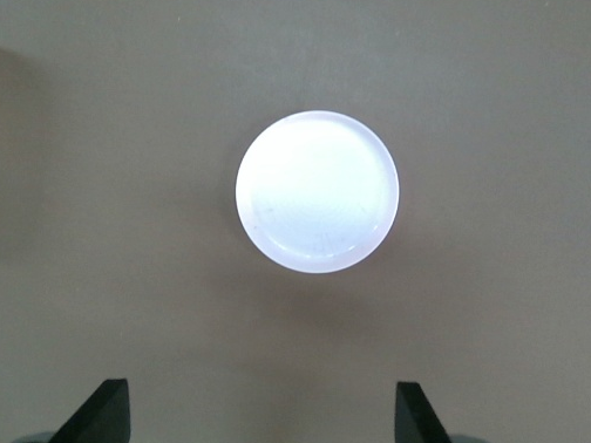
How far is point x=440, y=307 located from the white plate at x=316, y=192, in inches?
8.2

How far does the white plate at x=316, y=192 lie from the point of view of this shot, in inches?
20.8

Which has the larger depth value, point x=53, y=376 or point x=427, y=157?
point x=53, y=376

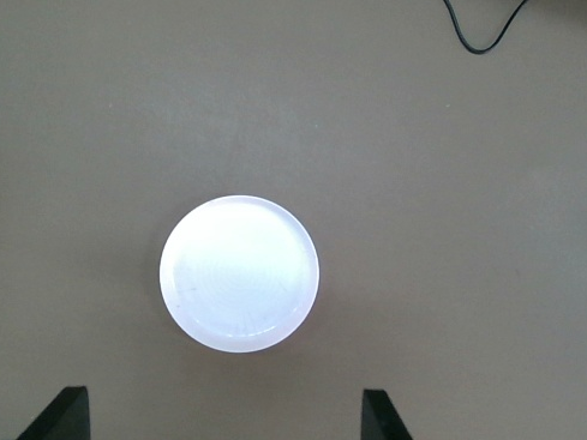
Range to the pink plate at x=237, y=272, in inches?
21.6

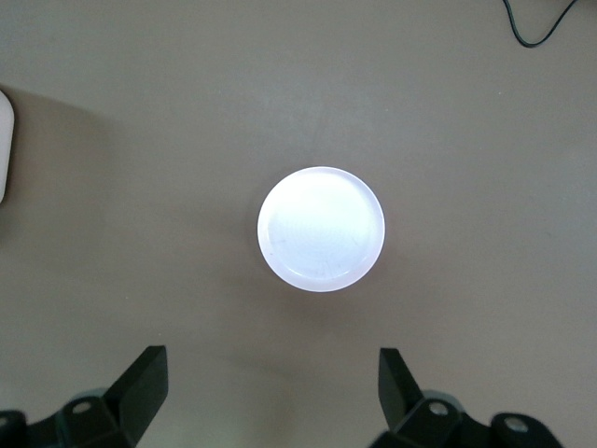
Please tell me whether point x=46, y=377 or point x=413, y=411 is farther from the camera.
point x=46, y=377

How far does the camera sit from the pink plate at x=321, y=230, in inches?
21.2

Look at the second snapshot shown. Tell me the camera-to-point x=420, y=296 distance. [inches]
22.7

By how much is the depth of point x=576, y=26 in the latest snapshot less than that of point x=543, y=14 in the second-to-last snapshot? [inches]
3.4

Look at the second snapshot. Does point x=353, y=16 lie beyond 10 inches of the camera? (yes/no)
Yes

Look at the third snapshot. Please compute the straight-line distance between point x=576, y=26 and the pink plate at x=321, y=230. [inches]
17.5

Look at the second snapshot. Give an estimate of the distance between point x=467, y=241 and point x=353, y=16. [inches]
11.8

